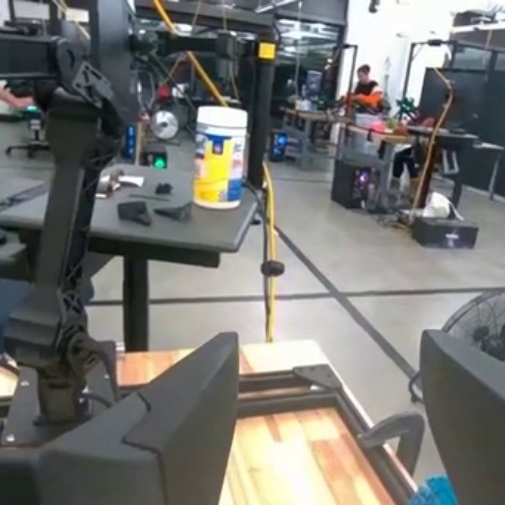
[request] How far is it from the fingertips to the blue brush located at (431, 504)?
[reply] I estimate 27.2 cm.
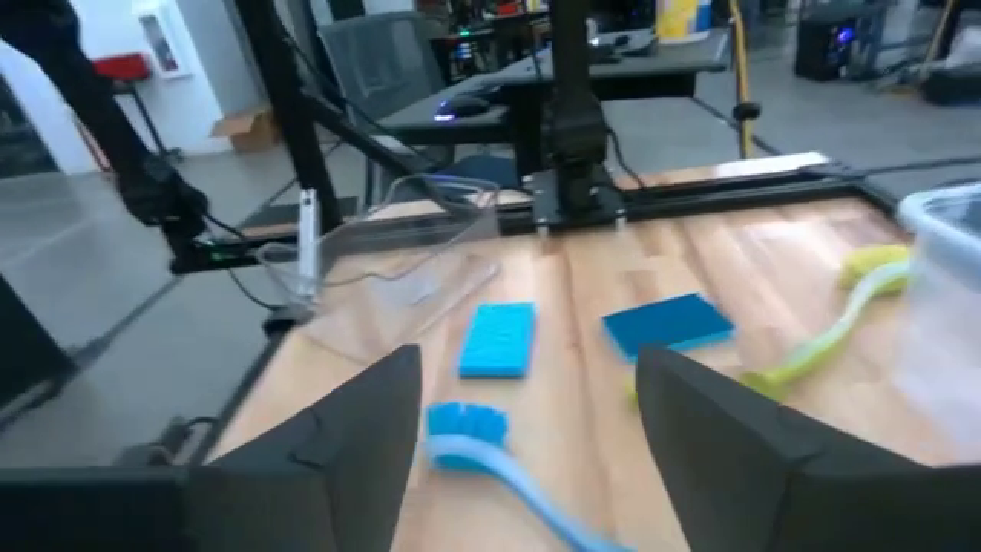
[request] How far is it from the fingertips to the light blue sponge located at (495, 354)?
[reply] I estimate 36.3 cm.
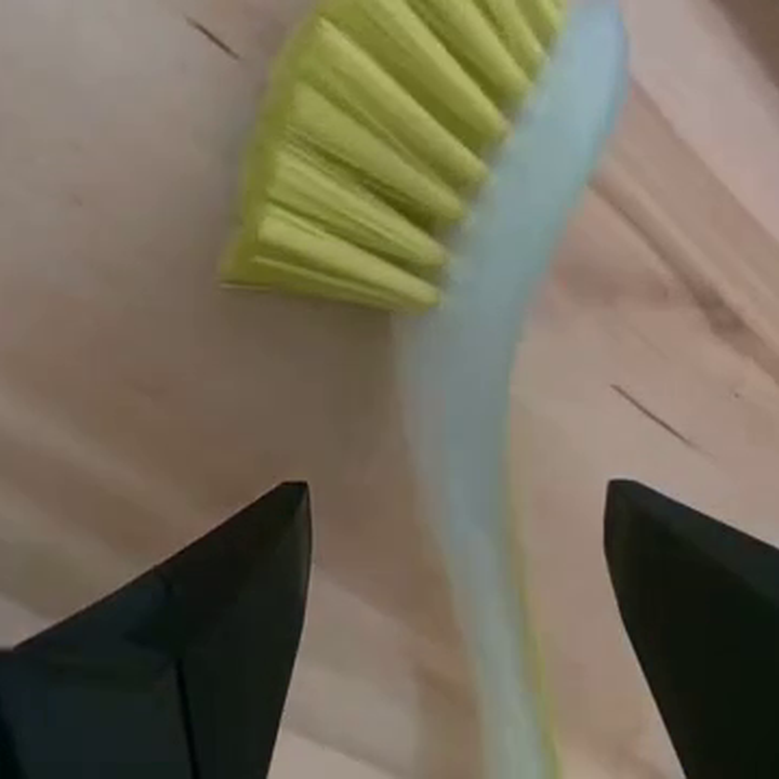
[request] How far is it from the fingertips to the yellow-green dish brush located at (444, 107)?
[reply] I estimate 6.0 cm.
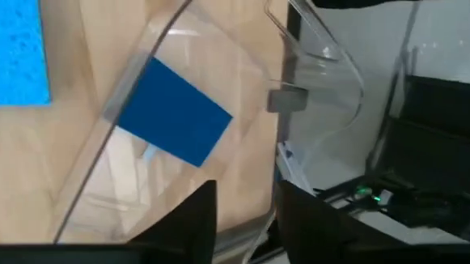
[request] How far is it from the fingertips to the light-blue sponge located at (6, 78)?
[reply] I estimate 17.4 cm.
